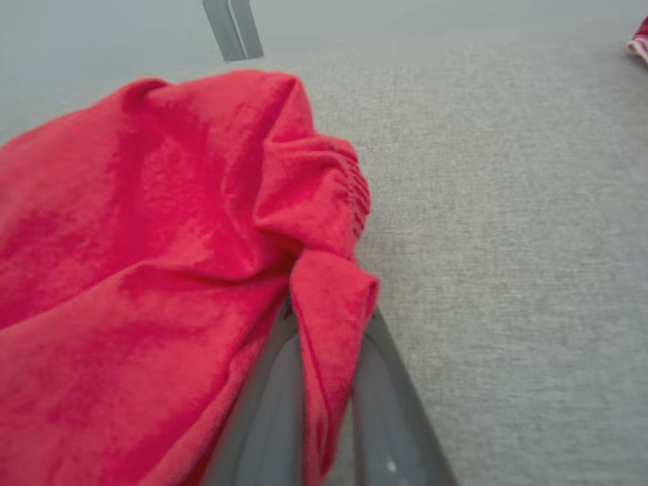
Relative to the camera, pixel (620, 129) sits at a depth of 17 centimetres.
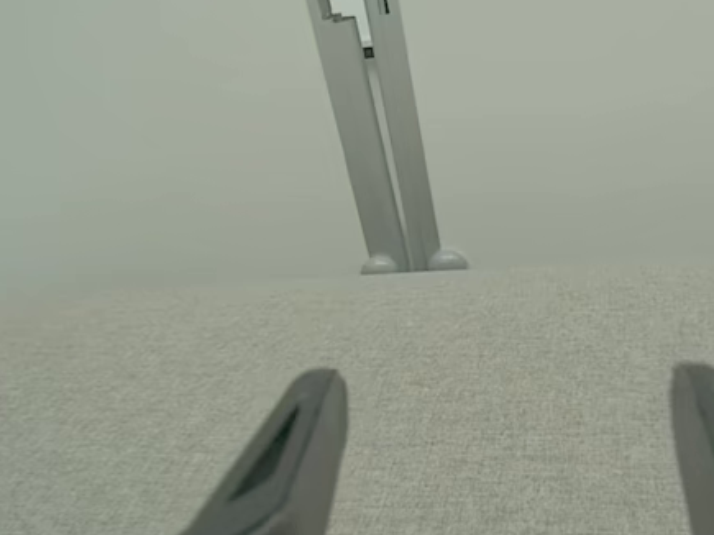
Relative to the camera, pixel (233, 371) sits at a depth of 40 centimetres.
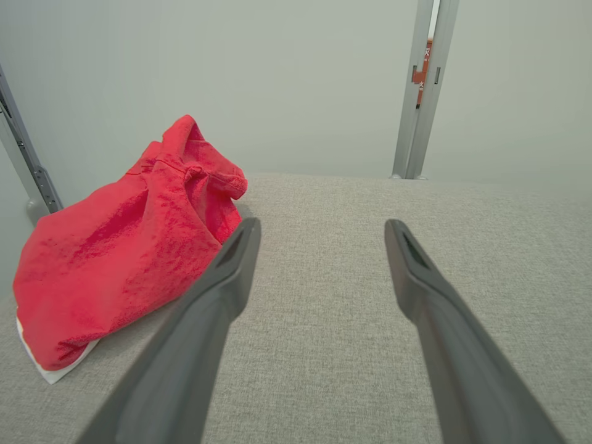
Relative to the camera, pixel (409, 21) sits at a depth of 59 centimetres.
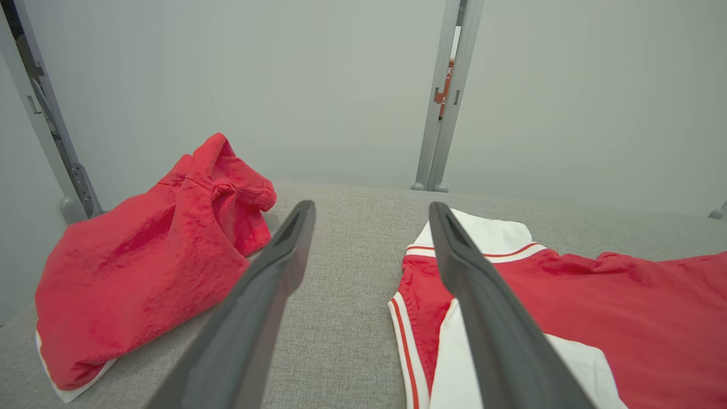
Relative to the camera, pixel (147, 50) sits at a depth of 63 centimetres.
